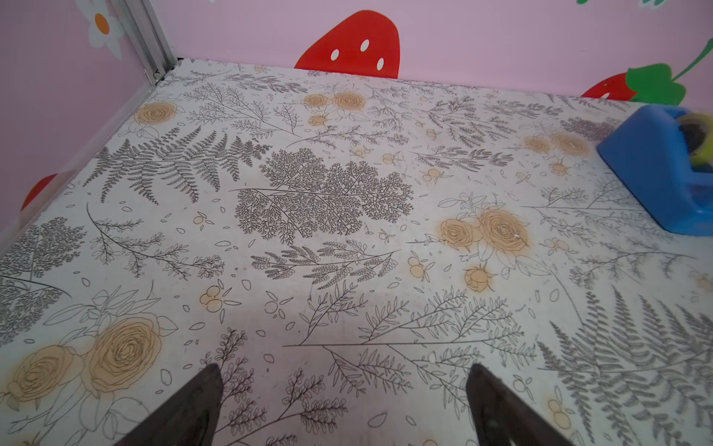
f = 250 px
For the fingers to line up with the blue tape dispenser at [642, 136], the hand should shift 27.5cm to the right.
Pointing the TCP at the blue tape dispenser at [642, 136] means moving it in the image up.
